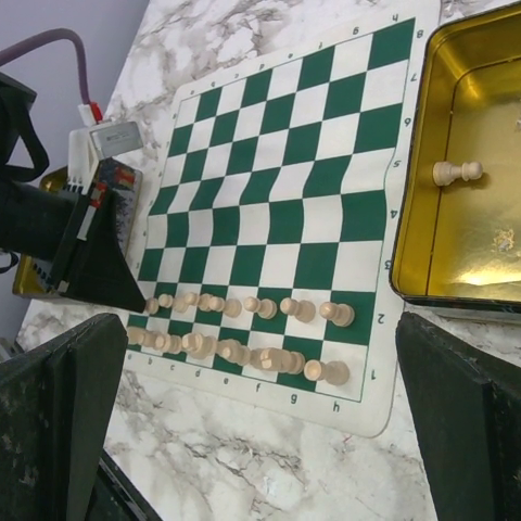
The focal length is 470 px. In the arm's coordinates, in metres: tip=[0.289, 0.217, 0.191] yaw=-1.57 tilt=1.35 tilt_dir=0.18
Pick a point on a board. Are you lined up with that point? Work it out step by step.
Board: pixel (270, 211)
Going straight down, the gripper lands at: (457, 388)
Error right in the image ≈ -0.132 m
Error up in the image ≈ 0.162 m
Image right, in the arm's axes = (cos(yaw), sin(yaw)) = (cos(-1.57), sin(-1.57)) = (0.001, -1.000)
Image up, in the arm's axes = (-sin(yaw), cos(yaw)) = (1.000, 0.001)
Move = error right * image right + error up * image up = -0.132 * (0.001, -1.000) + 0.162 * (1.000, 0.001) = (0.162, 0.132) m
Target = tip + move = (0.289, 0.217) + (0.162, 0.132) = (0.451, 0.349) m
Distance to move = sqrt(0.162^2 + 0.132^2) = 0.209 m
Lined up (within 0.02 m)? 0.209 >= 0.02, so no
